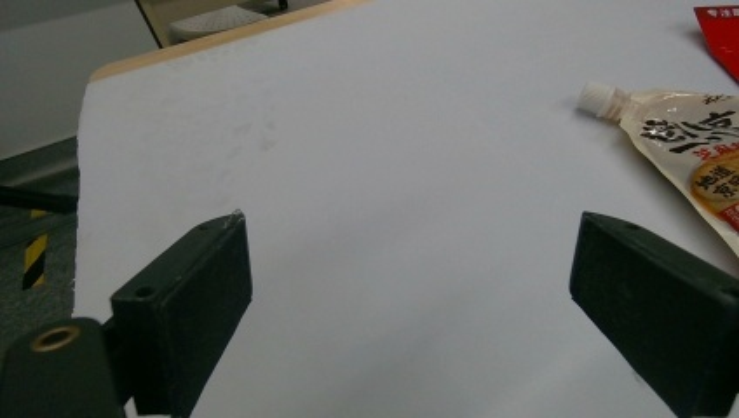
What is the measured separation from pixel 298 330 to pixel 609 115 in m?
0.226

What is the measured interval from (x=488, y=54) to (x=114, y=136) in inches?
11.86

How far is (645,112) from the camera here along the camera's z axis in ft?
0.761

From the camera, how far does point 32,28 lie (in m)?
1.024

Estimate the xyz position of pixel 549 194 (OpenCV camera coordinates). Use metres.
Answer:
(0.098, -0.008, 0.206)

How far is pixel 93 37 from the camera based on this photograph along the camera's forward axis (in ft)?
3.622

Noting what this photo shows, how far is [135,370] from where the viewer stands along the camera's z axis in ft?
0.210

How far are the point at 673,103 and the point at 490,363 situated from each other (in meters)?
0.211

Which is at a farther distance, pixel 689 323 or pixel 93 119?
pixel 93 119

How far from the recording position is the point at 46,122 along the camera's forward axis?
1.174 m

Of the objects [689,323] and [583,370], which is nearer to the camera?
[689,323]

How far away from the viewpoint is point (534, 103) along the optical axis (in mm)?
262

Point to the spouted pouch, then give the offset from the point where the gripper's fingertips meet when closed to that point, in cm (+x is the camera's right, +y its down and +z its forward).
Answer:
[689, 157], offset (15.8, -3.5, 8.4)

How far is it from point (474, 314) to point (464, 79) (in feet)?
0.643

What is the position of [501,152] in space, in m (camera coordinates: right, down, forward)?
(0.080, -0.035, 0.232)

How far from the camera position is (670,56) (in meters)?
0.288

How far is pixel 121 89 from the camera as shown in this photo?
32.8cm

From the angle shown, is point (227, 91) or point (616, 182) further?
point (227, 91)
